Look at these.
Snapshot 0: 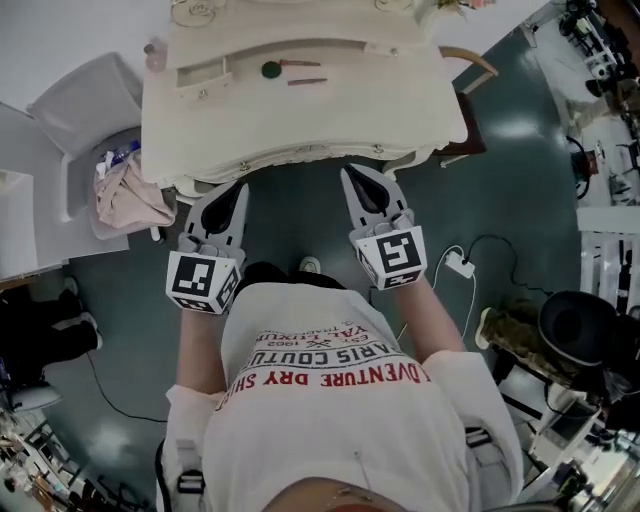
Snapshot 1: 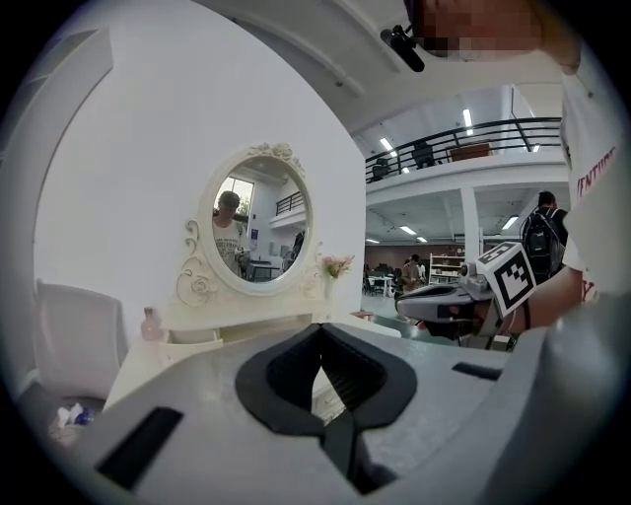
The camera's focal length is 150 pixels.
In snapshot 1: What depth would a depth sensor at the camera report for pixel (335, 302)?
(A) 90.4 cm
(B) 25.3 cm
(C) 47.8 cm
(A) 90.4 cm
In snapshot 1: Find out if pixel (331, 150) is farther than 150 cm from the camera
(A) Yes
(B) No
(B) No
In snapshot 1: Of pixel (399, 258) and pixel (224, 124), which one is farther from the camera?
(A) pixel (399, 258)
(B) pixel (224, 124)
(A) pixel (399, 258)
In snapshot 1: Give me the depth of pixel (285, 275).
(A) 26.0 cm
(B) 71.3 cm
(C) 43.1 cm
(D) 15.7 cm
(B) 71.3 cm
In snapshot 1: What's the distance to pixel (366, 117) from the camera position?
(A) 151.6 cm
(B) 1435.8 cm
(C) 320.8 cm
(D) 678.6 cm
(C) 320.8 cm
